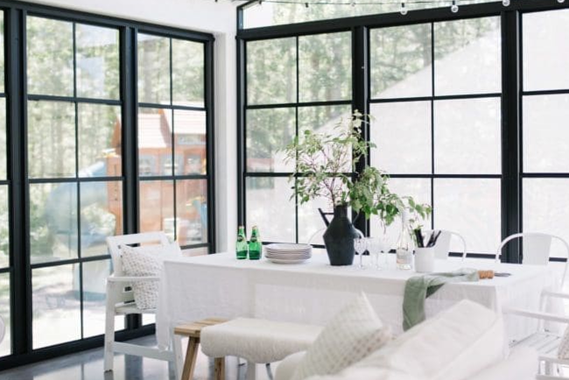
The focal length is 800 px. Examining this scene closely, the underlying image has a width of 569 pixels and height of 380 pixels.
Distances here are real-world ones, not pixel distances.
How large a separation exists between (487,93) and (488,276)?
2.07m

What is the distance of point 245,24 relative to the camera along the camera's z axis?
690cm

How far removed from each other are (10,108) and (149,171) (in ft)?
4.19

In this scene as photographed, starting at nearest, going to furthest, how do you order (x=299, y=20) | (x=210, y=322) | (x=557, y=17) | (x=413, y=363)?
1. (x=413, y=363)
2. (x=210, y=322)
3. (x=557, y=17)
4. (x=299, y=20)

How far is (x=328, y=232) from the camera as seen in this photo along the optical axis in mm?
4435

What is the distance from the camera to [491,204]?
5611mm

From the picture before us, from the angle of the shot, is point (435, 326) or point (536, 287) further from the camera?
point (536, 287)

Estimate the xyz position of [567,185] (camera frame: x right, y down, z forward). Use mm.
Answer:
(1932, -32, 5315)

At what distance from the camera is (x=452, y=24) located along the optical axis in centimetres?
574

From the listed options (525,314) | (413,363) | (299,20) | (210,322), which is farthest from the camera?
(299,20)

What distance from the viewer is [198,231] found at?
22.4 feet

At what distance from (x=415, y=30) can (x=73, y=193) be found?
9.15ft

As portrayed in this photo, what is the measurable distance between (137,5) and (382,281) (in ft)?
10.6

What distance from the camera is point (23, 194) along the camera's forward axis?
5498 millimetres

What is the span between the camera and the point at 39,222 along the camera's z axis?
18.5ft

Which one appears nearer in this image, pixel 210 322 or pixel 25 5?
pixel 210 322

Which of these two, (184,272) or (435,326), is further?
(184,272)

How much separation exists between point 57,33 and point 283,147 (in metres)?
1.99

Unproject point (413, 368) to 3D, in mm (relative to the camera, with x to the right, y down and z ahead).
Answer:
(312, 430, 1909)

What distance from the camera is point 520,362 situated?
217cm

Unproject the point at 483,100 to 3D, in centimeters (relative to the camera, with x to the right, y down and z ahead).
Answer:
(143, -64, 562)

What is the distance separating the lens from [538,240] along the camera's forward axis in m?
5.00

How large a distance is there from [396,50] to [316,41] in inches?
28.9
